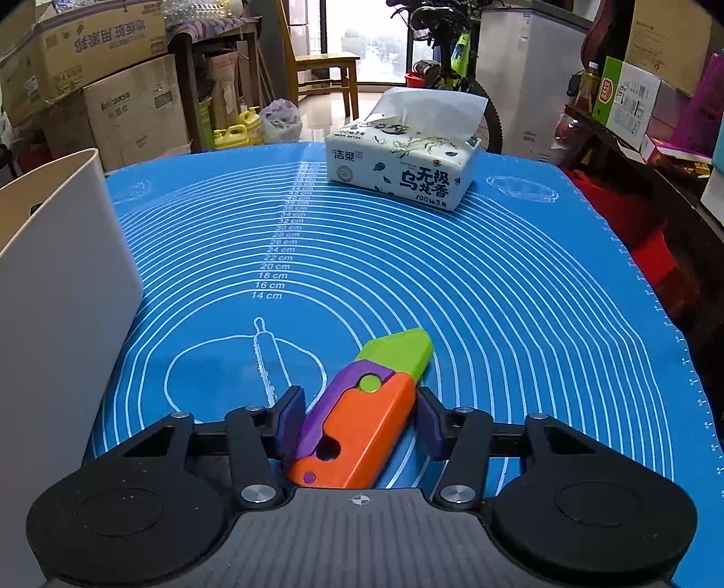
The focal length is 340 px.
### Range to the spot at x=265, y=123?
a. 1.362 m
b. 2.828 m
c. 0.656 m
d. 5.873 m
a

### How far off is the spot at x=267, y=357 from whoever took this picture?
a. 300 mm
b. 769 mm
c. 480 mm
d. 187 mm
d

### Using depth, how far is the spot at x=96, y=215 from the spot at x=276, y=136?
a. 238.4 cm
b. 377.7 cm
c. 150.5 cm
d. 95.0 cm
c

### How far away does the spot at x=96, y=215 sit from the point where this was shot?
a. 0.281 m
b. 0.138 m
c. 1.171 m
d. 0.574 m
b

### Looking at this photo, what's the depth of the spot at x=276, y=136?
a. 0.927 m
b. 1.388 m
b

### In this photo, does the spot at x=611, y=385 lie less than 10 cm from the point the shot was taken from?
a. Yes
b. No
b

